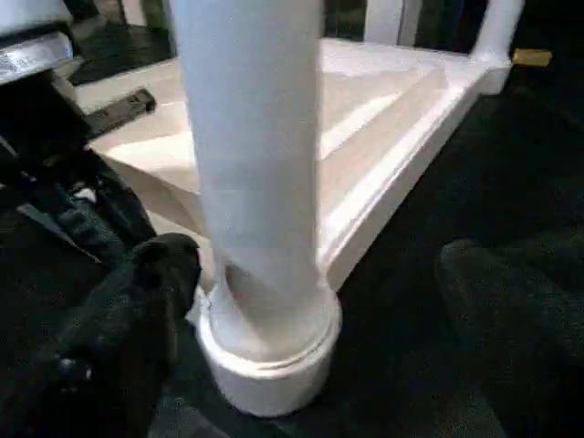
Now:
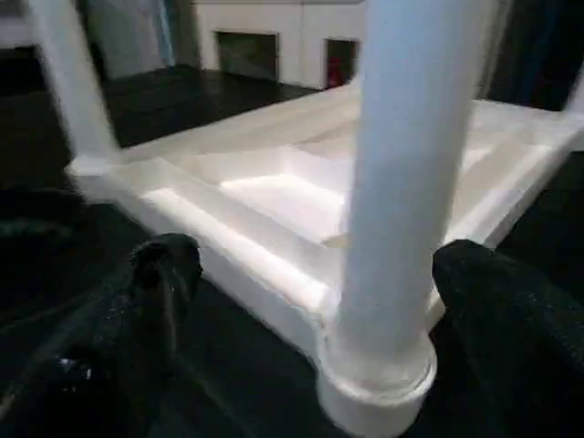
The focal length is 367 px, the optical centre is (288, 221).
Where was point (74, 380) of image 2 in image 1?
on the gripper
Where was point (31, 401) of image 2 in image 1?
on the gripper
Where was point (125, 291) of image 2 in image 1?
on the gripper
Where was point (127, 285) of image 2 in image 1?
on the gripper
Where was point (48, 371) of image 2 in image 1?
on the gripper
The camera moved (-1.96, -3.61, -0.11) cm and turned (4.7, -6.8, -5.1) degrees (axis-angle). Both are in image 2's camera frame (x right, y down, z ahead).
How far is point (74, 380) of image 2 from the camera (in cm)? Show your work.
In image 1: it moves with the camera, so can't triangulate
Depth ≈ 5.5 cm
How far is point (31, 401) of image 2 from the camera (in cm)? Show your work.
In image 1: it moves with the camera, so can't triangulate
Depth ≈ 5.3 cm
